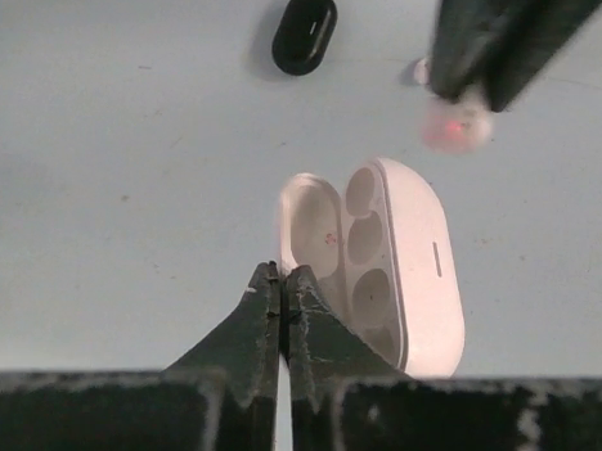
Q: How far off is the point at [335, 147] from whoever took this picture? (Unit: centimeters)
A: Its depth is about 41.3 cm.
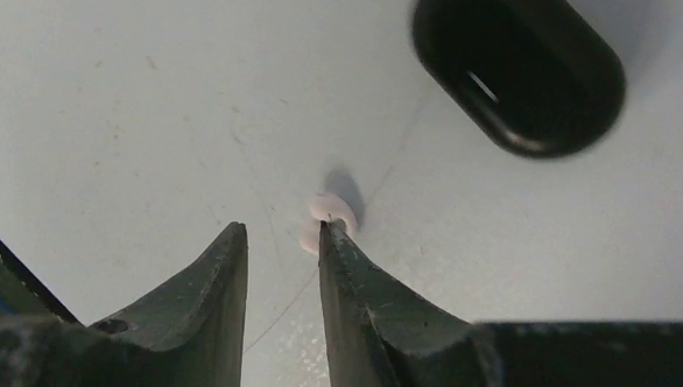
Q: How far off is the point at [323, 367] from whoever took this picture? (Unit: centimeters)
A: Its depth is about 26.6 cm.
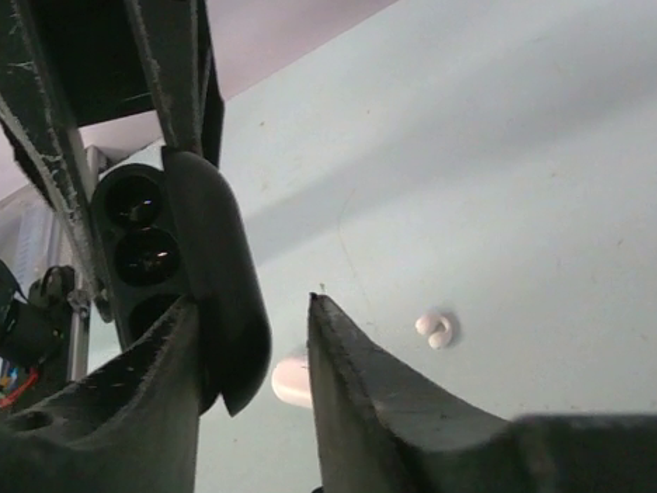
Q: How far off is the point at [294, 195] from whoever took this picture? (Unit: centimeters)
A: Its depth is about 60.2 cm.
